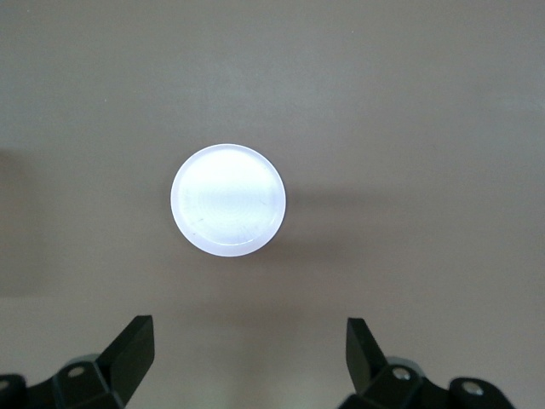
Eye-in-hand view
Shift the hand to face the white plate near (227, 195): how much over and up or down? Answer in cm. Round it.
6 to the left and 3 up
Where along the depth axis is the white plate, counting from the camera? Answer in cm. Round it. Leave out the unit.
54
